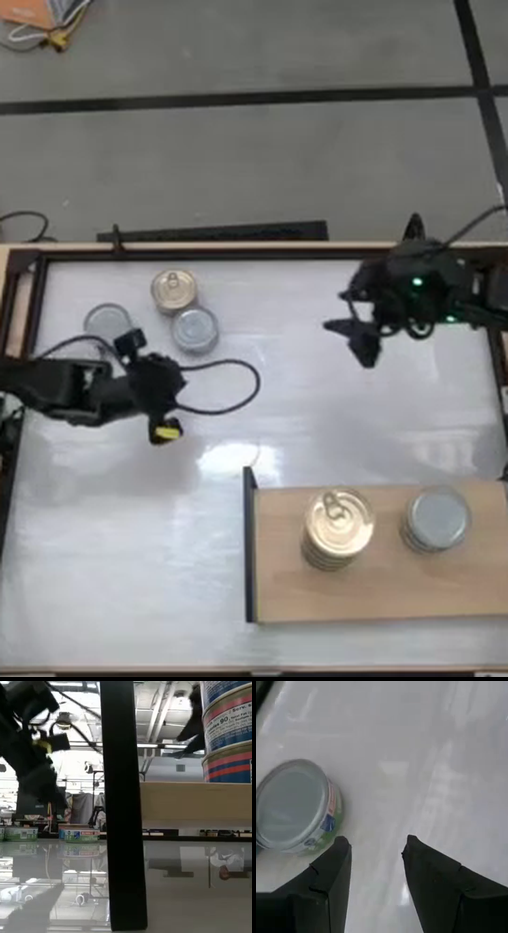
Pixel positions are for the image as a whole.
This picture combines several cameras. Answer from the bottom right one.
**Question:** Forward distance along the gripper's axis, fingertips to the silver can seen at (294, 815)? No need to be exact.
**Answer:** 8 centimetres

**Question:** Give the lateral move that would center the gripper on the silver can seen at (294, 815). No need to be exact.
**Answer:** 6 centimetres to the left

